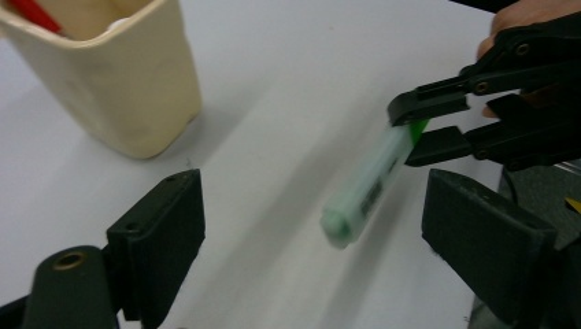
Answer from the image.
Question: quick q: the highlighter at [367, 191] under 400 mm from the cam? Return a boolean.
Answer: true

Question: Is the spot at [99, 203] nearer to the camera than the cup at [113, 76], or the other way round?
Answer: the cup at [113, 76]

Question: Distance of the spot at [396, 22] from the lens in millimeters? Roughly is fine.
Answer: 383 mm

